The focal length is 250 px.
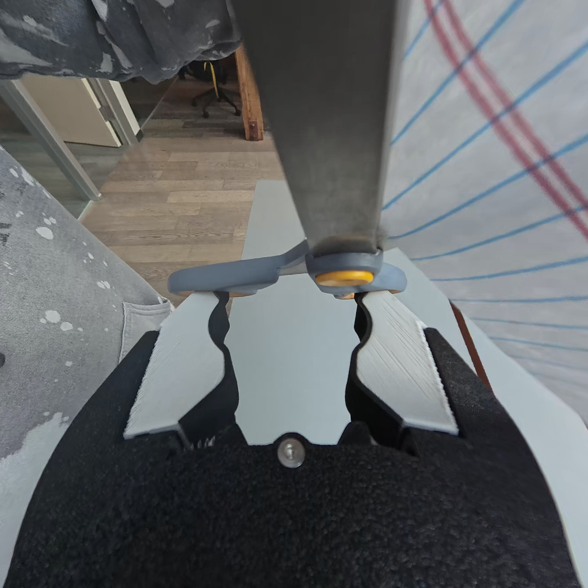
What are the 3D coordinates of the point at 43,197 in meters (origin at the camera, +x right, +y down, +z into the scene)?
(-0.201, -0.078, 0.198)

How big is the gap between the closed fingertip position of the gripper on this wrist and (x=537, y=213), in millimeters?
116

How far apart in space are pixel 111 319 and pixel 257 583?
0.884 feet

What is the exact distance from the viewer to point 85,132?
8.235ft

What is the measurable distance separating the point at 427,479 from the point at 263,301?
0.62 meters

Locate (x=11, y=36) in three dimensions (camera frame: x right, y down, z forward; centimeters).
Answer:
(-21.9, -19.9, 19.1)

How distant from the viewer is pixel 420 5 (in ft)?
0.14

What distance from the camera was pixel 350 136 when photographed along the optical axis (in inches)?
1.79

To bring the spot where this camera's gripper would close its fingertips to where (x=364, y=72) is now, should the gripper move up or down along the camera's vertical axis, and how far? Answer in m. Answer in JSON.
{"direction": "up", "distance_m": 0.018}

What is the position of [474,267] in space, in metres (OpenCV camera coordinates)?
(0.050, -0.007, 0.068)

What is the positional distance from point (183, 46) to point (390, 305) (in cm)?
29.1

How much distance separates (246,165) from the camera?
243.2 cm

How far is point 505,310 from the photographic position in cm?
7.3

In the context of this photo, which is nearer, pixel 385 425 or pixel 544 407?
pixel 385 425

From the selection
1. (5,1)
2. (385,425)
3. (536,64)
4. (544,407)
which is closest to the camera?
(536,64)

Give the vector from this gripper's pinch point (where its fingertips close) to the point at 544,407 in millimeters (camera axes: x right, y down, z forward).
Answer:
(520, 250, 360)

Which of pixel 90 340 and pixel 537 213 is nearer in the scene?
pixel 537 213

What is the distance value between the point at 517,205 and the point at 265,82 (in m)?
0.05

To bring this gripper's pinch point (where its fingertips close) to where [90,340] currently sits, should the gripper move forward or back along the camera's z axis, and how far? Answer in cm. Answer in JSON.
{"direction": "forward", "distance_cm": 5.8}

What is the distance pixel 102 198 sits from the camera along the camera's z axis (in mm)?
2107

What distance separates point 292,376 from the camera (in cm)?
54.6

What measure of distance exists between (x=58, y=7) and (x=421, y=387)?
1.156ft

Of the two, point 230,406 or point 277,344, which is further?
point 277,344

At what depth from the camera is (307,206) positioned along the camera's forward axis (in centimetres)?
6.4

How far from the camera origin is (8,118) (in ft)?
8.93

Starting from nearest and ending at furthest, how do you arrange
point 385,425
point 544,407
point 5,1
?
point 385,425
point 5,1
point 544,407

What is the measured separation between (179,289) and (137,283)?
247mm
